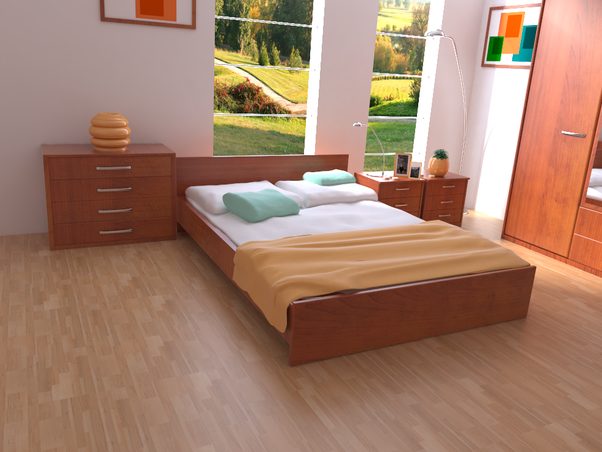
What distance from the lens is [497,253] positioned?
2.92 m

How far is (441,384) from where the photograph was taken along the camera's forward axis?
7.41 ft

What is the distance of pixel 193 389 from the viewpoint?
212 centimetres

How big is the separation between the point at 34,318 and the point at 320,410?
1482 millimetres

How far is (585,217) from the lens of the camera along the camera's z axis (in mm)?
3700

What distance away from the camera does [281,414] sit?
6.57 feet

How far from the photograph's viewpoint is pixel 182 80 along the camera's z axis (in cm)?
395

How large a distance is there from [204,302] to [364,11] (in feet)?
9.38

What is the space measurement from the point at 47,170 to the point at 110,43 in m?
0.99

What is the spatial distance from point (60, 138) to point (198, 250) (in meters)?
1.21

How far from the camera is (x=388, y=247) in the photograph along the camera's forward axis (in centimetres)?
288

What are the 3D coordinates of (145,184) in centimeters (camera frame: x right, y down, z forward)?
(-104, -28, 364)

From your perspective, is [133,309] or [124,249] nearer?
[133,309]

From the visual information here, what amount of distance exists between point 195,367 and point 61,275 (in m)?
1.30

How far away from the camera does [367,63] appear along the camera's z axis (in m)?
4.59

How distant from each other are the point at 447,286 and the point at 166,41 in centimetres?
260

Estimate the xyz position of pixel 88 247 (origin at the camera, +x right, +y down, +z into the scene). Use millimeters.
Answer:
(-1403, 139, 3590)

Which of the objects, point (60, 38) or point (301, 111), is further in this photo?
point (301, 111)

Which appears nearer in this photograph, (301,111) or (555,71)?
(555,71)

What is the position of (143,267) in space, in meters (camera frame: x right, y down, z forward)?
(-0.96, 0.25, 3.31)

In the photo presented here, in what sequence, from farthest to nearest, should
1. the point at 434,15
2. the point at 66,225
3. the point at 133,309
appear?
the point at 434,15 > the point at 66,225 > the point at 133,309

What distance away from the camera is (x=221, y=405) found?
6.67ft

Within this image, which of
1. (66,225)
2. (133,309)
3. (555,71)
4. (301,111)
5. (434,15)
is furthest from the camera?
(301,111)
